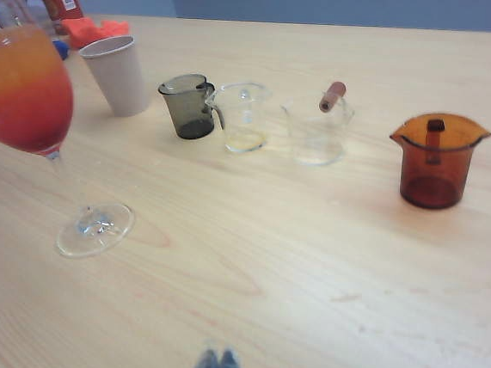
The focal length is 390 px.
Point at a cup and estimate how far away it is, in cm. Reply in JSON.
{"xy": [111, 56], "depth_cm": 51.0}
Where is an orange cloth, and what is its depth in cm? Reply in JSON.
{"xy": [82, 30], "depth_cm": 87.3}
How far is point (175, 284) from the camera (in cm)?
30.8
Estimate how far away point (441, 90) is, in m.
0.483
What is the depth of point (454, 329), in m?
0.243
